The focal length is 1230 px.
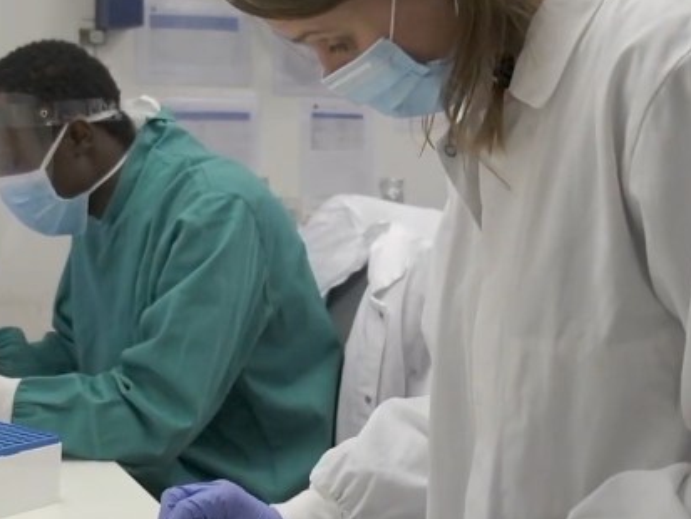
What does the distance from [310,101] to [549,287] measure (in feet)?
7.85

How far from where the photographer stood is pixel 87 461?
163 centimetres

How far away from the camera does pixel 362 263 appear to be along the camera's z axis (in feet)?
6.70

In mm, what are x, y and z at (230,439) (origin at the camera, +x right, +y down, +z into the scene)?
(-167, 262, 1817)

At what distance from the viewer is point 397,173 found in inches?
129

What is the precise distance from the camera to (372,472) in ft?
3.96

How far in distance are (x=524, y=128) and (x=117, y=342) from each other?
1130 mm

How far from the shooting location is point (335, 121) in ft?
10.5

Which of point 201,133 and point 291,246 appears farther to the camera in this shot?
point 201,133

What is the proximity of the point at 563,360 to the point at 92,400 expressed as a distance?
92 cm

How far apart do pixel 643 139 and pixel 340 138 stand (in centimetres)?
245

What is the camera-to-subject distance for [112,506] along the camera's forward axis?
1.44 m

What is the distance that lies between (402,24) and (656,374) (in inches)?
12.5

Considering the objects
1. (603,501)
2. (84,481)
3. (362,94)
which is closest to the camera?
(603,501)

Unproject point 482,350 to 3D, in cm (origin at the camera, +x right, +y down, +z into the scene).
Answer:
(10, 7, 91)

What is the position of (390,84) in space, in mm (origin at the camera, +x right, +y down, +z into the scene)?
(35, -136, 951)

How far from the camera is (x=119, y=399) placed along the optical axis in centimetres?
162

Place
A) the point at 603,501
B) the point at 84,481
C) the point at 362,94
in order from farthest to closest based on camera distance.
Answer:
1. the point at 84,481
2. the point at 362,94
3. the point at 603,501

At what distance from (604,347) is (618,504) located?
10cm

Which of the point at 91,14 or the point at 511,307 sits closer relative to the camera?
the point at 511,307

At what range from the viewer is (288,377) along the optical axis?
1848mm

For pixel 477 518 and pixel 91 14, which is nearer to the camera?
pixel 477 518

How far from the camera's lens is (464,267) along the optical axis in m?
0.98
